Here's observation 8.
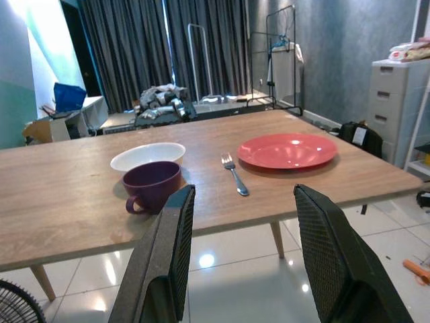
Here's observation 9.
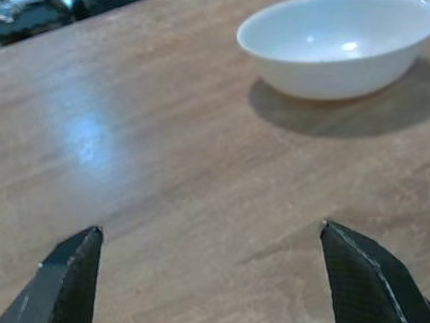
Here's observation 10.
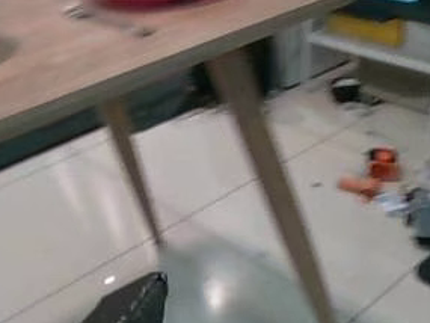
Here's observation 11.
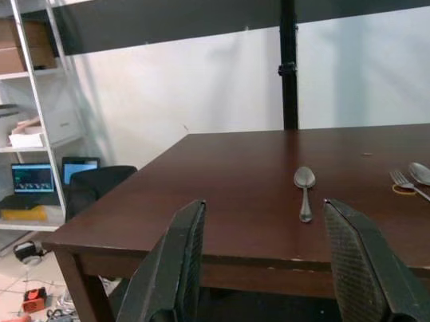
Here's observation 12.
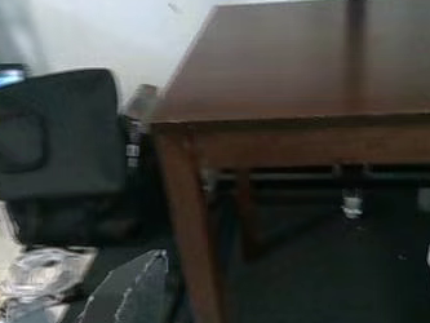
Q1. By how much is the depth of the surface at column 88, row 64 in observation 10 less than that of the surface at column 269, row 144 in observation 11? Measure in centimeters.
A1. 26.5 cm

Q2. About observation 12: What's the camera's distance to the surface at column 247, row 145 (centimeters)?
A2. approx. 60.0 cm

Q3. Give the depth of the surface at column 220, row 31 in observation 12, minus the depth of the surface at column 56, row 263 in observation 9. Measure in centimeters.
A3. 87.5 cm

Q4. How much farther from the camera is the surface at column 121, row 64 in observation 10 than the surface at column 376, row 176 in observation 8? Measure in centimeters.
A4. 10.5 cm

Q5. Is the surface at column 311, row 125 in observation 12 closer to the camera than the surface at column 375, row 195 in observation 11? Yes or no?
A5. no

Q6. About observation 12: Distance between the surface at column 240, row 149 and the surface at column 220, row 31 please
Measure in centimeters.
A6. approx. 41.5 cm

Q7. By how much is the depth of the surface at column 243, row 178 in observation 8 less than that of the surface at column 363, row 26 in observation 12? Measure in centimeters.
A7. 36.0 cm

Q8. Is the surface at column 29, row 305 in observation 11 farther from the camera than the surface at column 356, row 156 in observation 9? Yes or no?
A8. yes

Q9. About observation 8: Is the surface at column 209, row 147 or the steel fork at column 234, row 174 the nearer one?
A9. the steel fork at column 234, row 174

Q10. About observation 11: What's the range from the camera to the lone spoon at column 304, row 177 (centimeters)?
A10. approx. 57.3 cm

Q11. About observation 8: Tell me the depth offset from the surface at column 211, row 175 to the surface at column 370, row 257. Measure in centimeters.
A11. approx. -49.1 cm

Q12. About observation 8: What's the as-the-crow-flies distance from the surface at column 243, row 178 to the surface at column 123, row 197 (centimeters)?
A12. approx. 23.7 cm

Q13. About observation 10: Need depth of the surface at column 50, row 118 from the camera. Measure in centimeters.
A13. approx. 54.0 cm

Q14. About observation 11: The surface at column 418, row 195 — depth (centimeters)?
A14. approx. 47.4 cm

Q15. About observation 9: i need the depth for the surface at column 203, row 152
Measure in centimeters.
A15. approx. 34.9 cm

